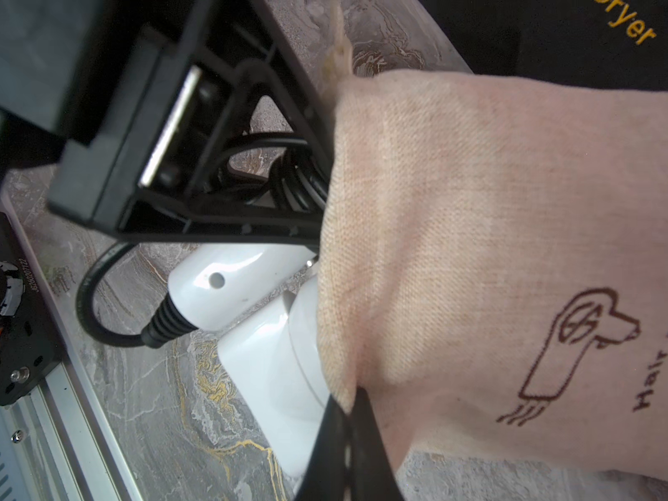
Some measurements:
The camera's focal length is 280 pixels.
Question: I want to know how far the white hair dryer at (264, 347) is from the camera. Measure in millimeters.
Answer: 118

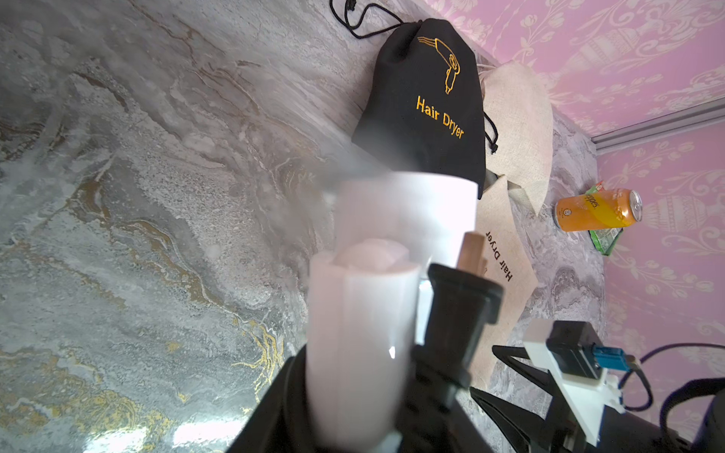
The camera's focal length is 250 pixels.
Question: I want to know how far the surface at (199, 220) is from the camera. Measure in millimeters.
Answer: 223

